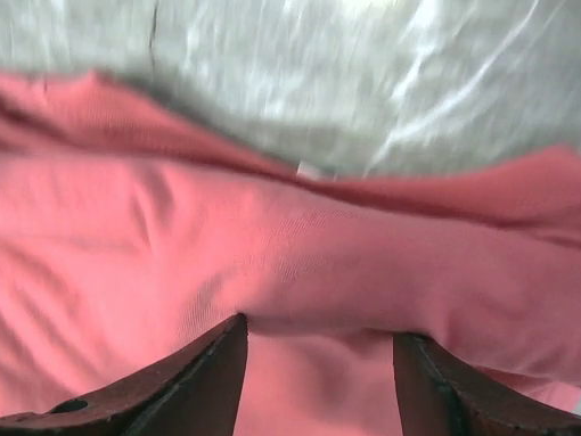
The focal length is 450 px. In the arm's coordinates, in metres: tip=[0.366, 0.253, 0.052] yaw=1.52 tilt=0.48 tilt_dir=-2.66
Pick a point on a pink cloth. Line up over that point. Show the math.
Pink cloth: at (121, 228)
Going straight down, the gripper lands at: (317, 326)
Gap right in the image ~ -0.071 m
Gap up in the image ~ 0.028 m
Image right, in the arm's axes = (cos(yaw), sin(yaw)) = (cos(1.52), sin(1.52)) = (0.051, 0.999)
Image up, in the arm's axes = (-sin(yaw), cos(yaw)) = (-0.999, 0.051)
Move = gap right * image right + gap up * image up = -0.071 * (0.051, 0.999) + 0.028 * (-0.999, 0.051) = (-0.032, -0.070) m
Goal = tip + move = (0.366, 0.253) + (-0.032, -0.070) = (0.334, 0.183) m
Distance to move = sqrt((-0.032)**2 + (-0.070)**2) = 0.077 m
Lined up to begin with (within 0.02 m)? 0.077 >= 0.02, so no
